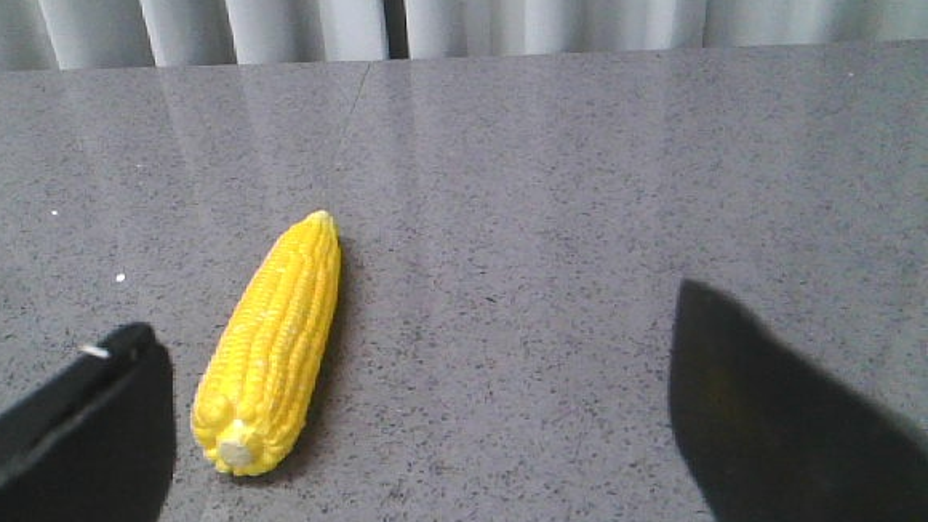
Would a 30 centimeters advance of the TCP along its approach vector fall short of the corn? Reply YES or NO.
Answer: NO.
left/right distance from the fingertips to the corn
Answer in a sentence.
Answer: Measured left/right from the fingertips, the corn sits 6.7 centimeters to the left.
